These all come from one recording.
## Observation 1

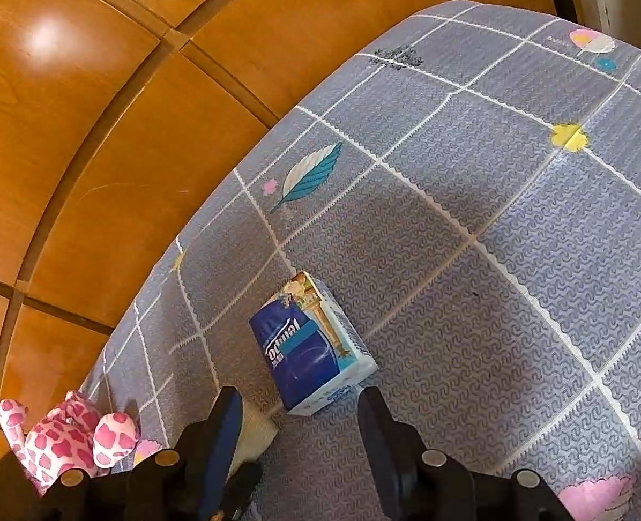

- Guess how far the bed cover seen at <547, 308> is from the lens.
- ~13.5 centimetres.
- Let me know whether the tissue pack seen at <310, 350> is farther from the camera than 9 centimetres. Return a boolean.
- True
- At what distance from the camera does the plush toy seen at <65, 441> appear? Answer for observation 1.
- ~22.8 centimetres.
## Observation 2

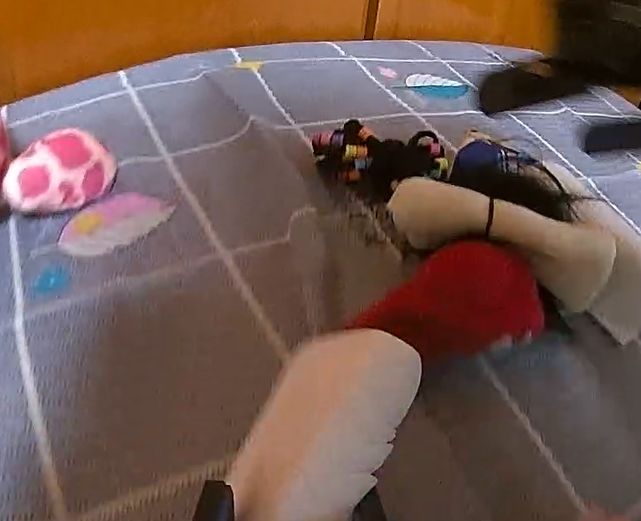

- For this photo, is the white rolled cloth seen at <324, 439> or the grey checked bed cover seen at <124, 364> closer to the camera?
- The white rolled cloth.
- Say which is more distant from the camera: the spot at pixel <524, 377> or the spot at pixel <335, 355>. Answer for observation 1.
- The spot at pixel <335, 355>.
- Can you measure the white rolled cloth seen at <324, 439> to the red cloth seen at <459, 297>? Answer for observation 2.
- ~11.0 centimetres.
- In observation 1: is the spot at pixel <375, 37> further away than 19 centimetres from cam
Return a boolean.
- True
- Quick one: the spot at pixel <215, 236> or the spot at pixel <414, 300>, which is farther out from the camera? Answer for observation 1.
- The spot at pixel <215, 236>.
